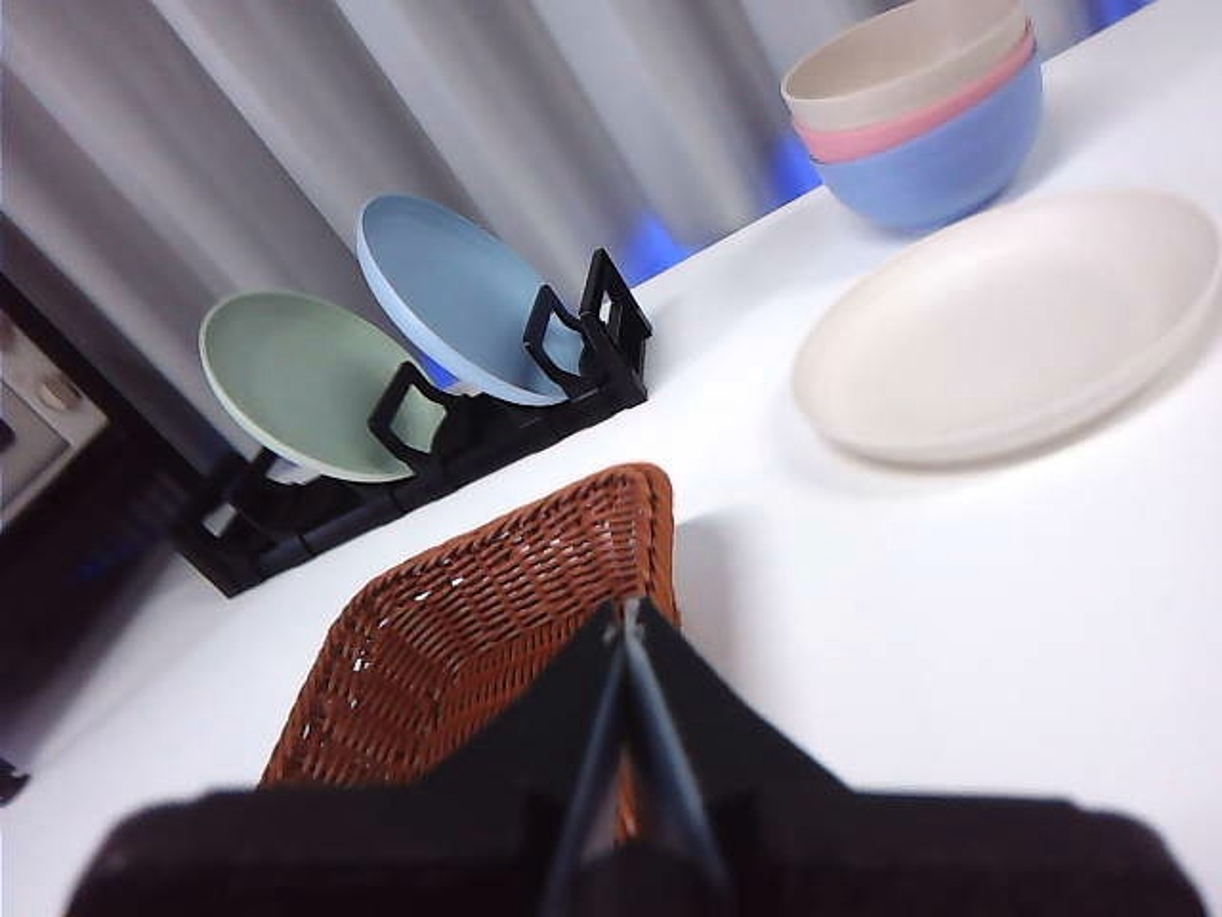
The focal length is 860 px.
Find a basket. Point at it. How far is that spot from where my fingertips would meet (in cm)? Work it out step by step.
Where the fingertips would meet: pixel (633, 662), depth ≈ 12.3 cm
Basket: pixel (455, 629), depth ≈ 44.9 cm
Forward = object depth − fingertip depth = 44.9 − 12.3 = 32.6 cm
Right of the fingertips ≈ -9.0 cm
Down from the fingertips ≈ 6.1 cm
Straight-line distance = √(forward² + right² + down²) = √(32.6² + (-9.0)² + 6.1²) = 34.4 cm
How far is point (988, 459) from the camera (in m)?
0.383
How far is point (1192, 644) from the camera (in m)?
0.272
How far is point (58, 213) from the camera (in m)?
0.817
